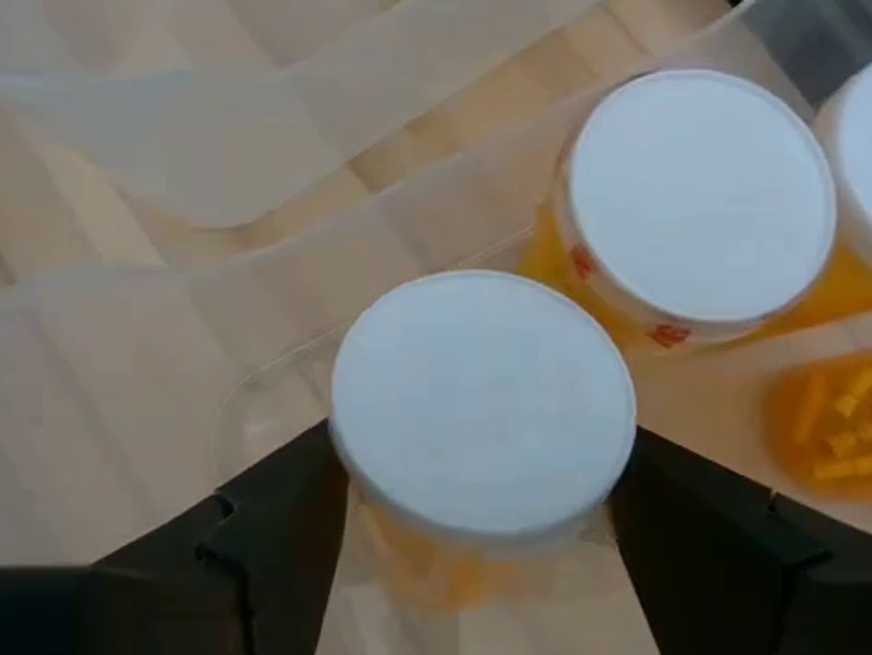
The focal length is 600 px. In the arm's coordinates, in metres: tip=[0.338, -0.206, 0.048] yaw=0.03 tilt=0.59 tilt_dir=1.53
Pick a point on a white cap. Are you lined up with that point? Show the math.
White cap: at (485, 399)
Going straight down, the gripper lands at: (484, 440)
Gap right in the image ≈ -0.004 m
Gap up in the image ≈ 0.004 m
Image right, in the arm's axes = (cos(yaw), sin(yaw)) = (cos(0.03), sin(0.03)) = (1.000, 0.030)
Image up, in the arm's axes = (-sin(yaw), cos(yaw)) = (-0.030, 1.000)
Move = gap right × image right + gap up × image up = -0.004 × (1.000, 0.030) + 0.004 × (-0.030, 1.000) = (-0.004, 0.004) m
Goal = tip + move = (0.338, -0.206) + (-0.004, 0.004) = (0.334, -0.202) m
Distance to move = √((-0.004)² + 0.004²) = 0.006 m
Lined up (within 0.02 m)? 0.006 < 0.02, so yes
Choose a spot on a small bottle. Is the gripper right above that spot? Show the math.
Small bottle: at (681, 244)
Going straight down, the gripper lands at: (484, 440)
Gap right in the image ≈ 0.028 m
Gap up in the image ≈ 0.029 m
Image right, in the arm's axes = (cos(yaw), sin(yaw)) = (cos(0.03), sin(0.03)) = (1.000, 0.030)
Image up, in the arm's axes = (-sin(yaw), cos(yaw)) = (-0.030, 1.000)
Move = gap right × image right + gap up × image up = 0.028 × (1.000, 0.030) + 0.029 × (-0.030, 1.000) = (0.027, 0.030) m
Goal = tip + move = (0.338, -0.206) + (0.027, 0.030) = (0.365, -0.176) m
Distance to move = √(0.027² + 0.030²) = 0.040 m
Lined up (within 0.02 m)? 0.040 ≥ 0.02, so no
